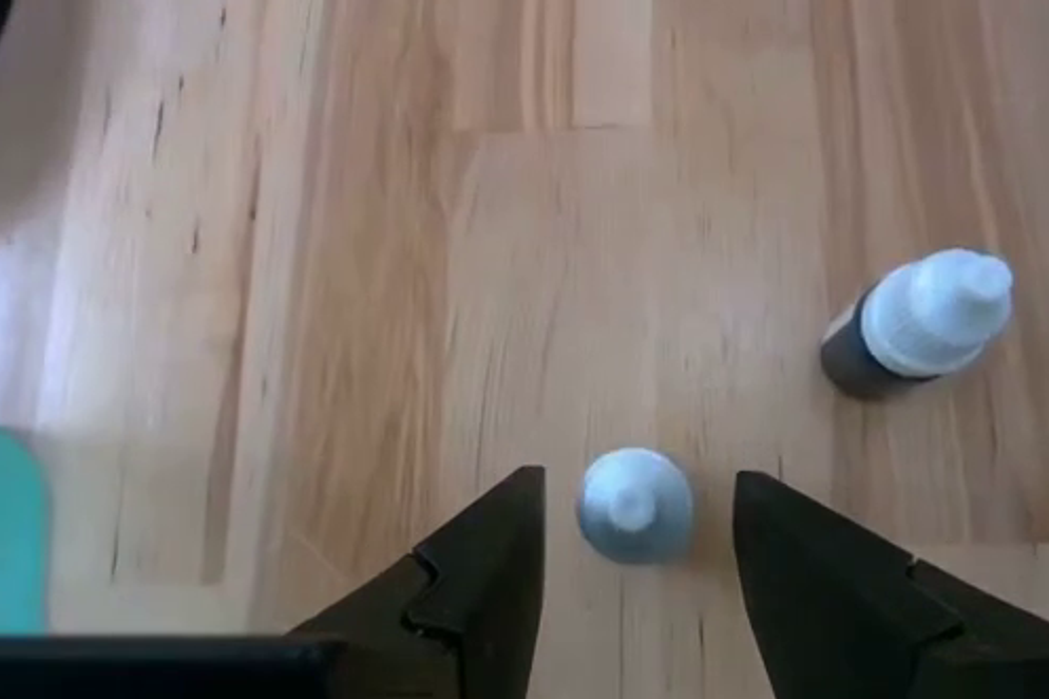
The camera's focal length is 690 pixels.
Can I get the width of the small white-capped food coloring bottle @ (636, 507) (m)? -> roughly 0.018m
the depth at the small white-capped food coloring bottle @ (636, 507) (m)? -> roughly 0.103m
